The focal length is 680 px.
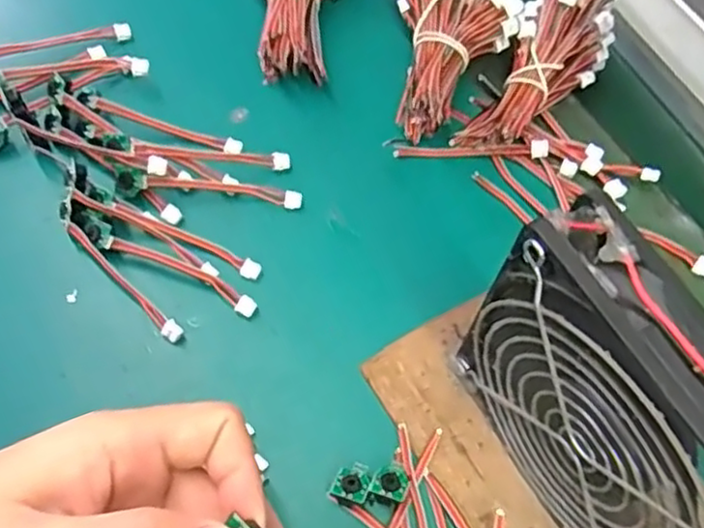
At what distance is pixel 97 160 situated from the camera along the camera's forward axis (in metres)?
0.332

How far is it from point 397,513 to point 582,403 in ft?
0.316

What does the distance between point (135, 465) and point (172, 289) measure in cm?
14.7

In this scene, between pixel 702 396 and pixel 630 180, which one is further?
pixel 630 180

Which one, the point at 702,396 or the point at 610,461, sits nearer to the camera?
the point at 702,396

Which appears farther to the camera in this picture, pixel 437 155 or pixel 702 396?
pixel 437 155

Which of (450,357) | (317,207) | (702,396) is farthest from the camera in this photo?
(317,207)

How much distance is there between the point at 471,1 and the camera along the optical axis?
361 millimetres

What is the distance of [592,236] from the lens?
0.203 metres

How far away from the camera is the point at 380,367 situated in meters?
0.300

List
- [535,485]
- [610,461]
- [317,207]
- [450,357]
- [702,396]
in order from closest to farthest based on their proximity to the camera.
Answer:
1. [702,396]
2. [610,461]
3. [535,485]
4. [450,357]
5. [317,207]

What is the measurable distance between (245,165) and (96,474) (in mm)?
194

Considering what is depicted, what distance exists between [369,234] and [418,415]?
0.095 m

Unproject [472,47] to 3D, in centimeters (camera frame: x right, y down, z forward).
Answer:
(6.0, -10.7, 36.1)

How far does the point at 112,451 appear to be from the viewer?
182mm

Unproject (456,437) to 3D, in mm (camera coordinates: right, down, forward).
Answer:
(45, 75, 288)

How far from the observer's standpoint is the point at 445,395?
298 millimetres

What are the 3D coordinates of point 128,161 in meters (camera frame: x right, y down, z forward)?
(-0.106, -0.048, 0.326)

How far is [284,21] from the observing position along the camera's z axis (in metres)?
0.361

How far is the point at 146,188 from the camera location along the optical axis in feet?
1.082

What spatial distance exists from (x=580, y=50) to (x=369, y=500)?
9.64 inches

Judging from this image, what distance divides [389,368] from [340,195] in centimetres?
9.5

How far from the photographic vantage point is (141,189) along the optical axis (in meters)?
0.330
